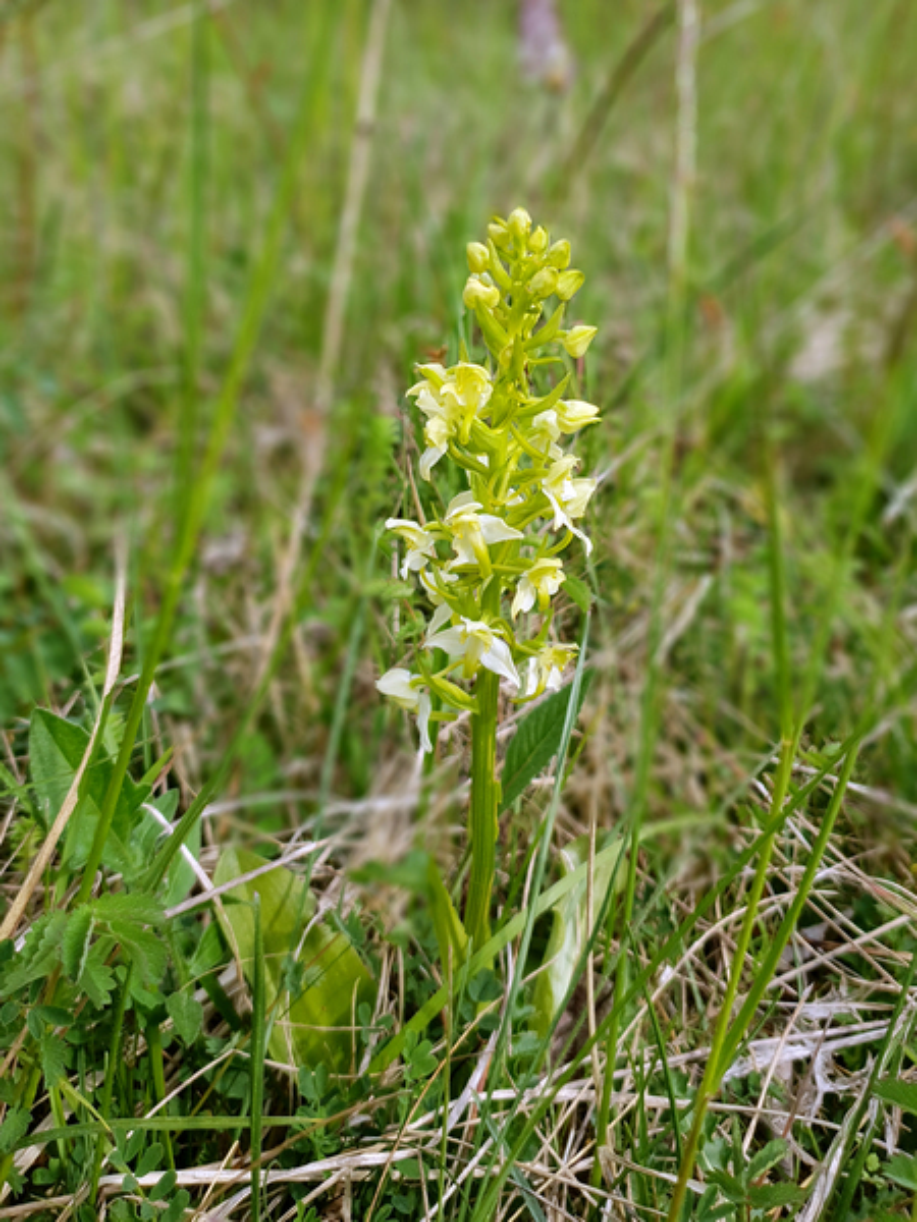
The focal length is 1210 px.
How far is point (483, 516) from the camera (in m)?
0.282
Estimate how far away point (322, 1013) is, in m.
0.320
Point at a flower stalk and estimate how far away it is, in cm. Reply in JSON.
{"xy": [494, 514], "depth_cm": 29.7}
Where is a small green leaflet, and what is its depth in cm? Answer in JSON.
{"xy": [538, 740], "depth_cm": 32.4}
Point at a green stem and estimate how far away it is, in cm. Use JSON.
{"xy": [481, 789], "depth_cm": 30.0}
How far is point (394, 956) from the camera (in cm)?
33.0
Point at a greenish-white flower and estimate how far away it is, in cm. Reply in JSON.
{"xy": [449, 406], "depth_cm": 28.7}
